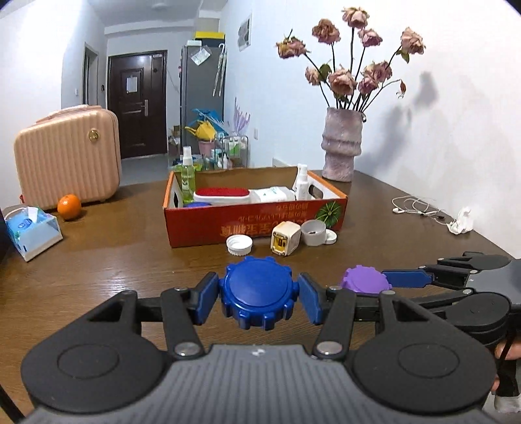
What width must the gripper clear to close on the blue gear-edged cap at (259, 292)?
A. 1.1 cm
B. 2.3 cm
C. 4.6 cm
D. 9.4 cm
C. 4.6 cm
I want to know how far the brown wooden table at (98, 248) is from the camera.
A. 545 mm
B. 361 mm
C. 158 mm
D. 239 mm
B. 361 mm
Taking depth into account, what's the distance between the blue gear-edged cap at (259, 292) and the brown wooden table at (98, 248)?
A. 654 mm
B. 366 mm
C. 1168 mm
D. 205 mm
B. 366 mm
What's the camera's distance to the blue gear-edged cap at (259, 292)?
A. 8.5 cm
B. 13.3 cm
B. 13.3 cm
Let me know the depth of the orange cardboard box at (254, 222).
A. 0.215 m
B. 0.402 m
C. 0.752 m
B. 0.402 m
